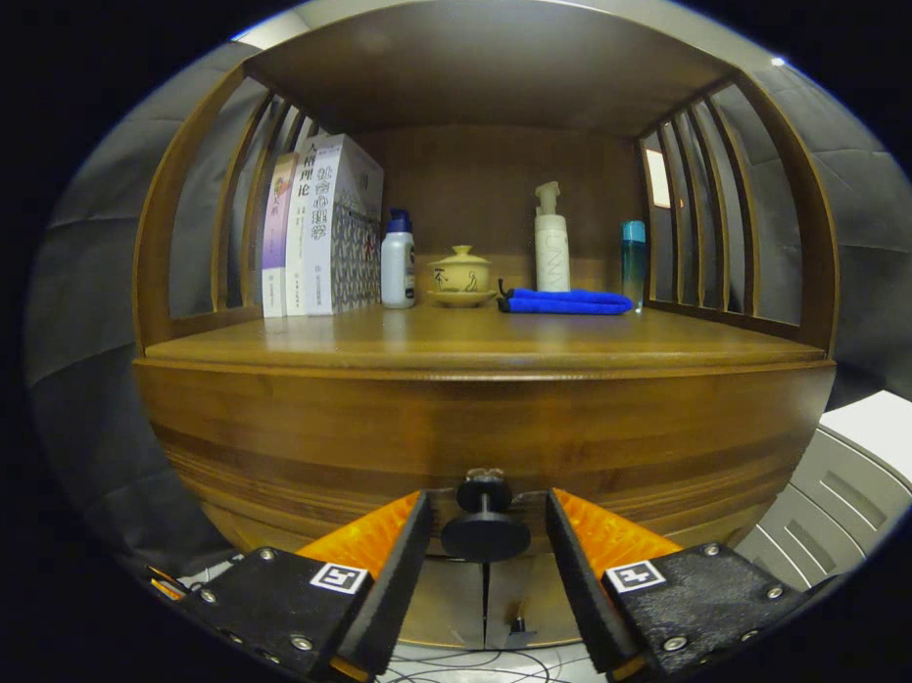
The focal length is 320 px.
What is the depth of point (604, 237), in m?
0.449
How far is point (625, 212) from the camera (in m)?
0.436
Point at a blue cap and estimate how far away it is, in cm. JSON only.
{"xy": [399, 221], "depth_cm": 33.2}
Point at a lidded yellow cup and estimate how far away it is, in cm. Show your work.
Position in the image: (459, 276)
Opposite edges: (431, 275), (491, 275)
Size in pixels = 491 - 431 = 60 px
Physical size: about 6.8 cm
Distance = focal length * physical size / size in pixels = 320 * 6.8 / 60 = 36.3 cm
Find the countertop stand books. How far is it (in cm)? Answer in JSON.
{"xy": [320, 229], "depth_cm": 27.8}
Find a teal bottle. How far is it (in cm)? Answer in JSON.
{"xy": [633, 256], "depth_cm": 37.1}
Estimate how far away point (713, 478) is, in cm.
15.1
